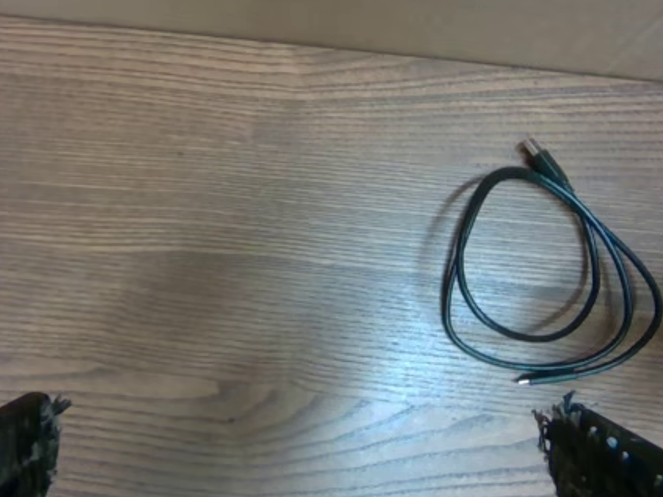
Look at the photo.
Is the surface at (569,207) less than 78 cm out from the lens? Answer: yes
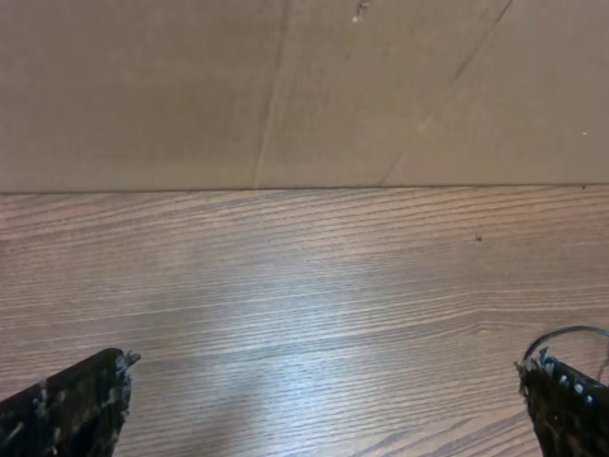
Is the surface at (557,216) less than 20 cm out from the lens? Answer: no
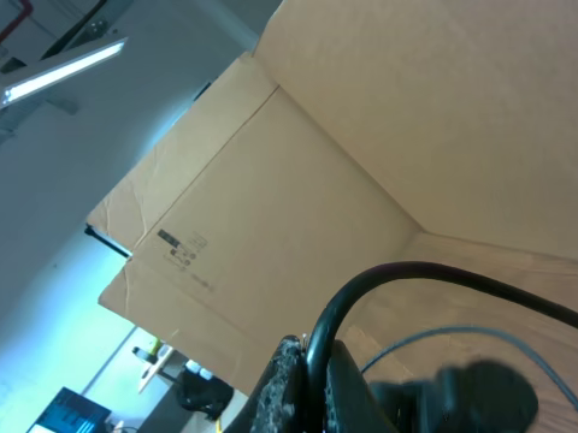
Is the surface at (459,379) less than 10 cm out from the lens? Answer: no
